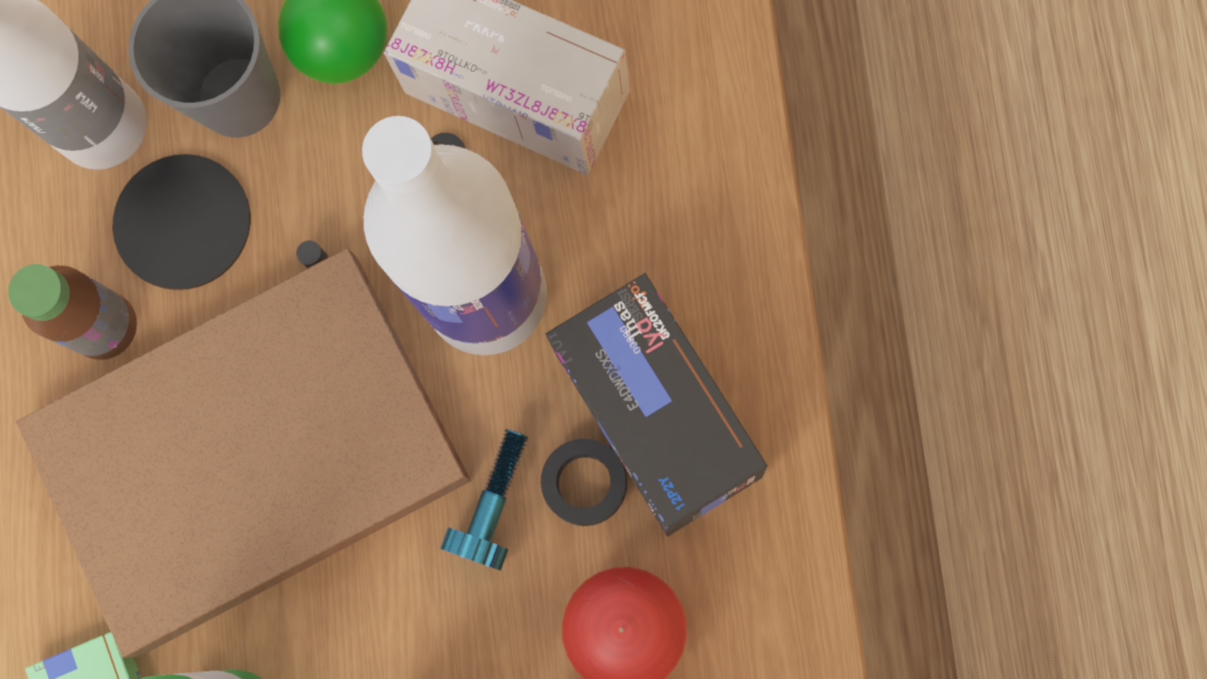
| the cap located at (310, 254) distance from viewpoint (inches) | 38 |
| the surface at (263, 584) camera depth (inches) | 37 |
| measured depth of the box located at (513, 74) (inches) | 37 |
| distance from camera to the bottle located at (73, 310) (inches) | 36 |
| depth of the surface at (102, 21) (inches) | 41 |
